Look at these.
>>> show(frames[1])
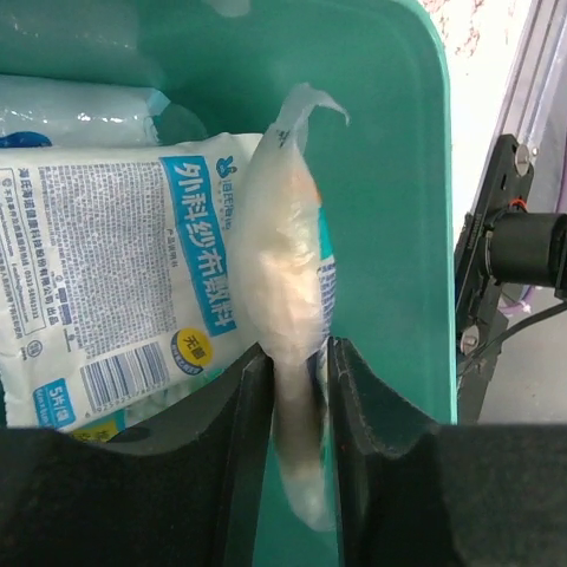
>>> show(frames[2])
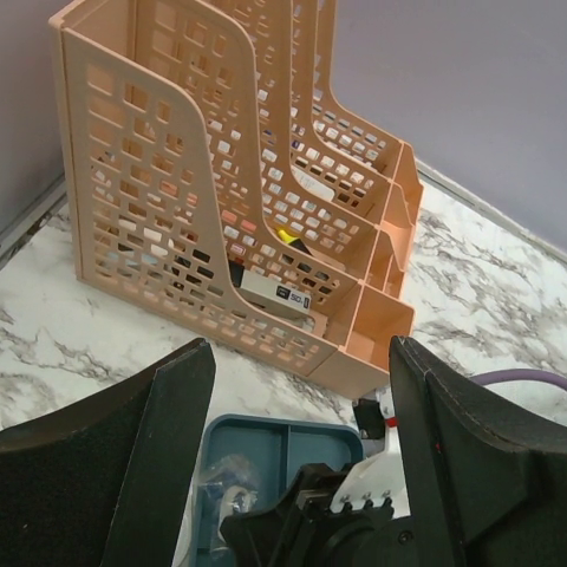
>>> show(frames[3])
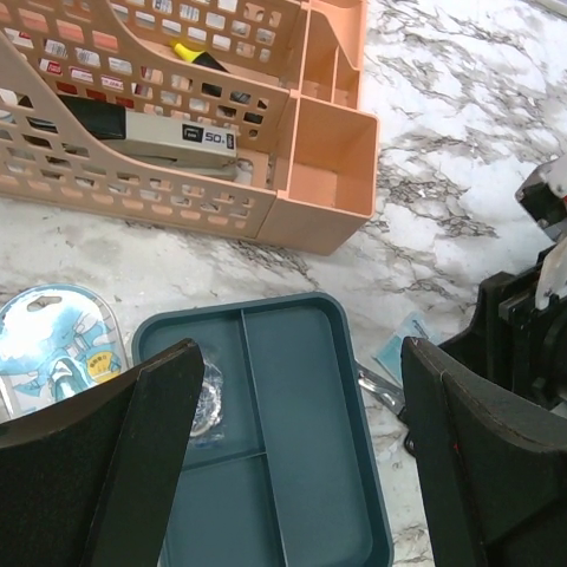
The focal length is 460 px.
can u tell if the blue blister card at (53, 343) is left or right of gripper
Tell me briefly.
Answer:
Easy: left.
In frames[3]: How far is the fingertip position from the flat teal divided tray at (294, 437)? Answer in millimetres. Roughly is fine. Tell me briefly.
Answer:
Around 226 millimeters, I'd say.
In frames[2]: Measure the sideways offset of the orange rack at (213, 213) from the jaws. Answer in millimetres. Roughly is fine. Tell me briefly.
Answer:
68 millimeters left, more or less.
